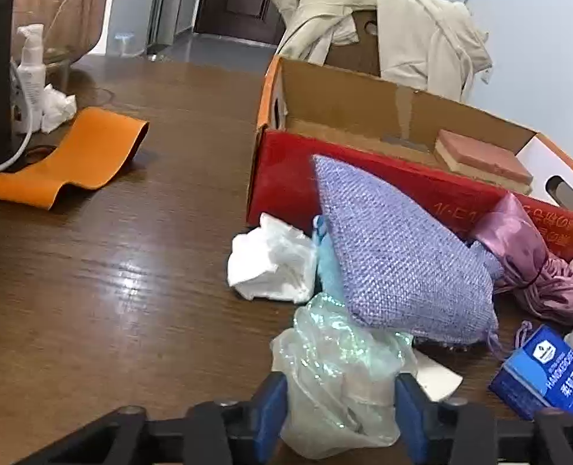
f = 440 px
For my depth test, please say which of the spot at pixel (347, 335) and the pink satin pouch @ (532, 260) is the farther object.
The pink satin pouch @ (532, 260)
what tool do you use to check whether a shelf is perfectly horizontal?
a spirit level
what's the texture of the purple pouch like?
it has a coarse, woven texture like burlap.
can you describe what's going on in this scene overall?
it's a cluttered brown tabletop with an open red box surrounded by pouches, crumpled plastic and other small items. dark gripper fingers show along the bottom edge, close to the crumpled plastic. some light-coloured cloth is draped in the background.
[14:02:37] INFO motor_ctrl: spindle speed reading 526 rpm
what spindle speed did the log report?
526 rpm
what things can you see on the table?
there's an open box, a few pouches, a crumpled clear plastic bag, a crumpled white piece, an orange strip and a small blue box.
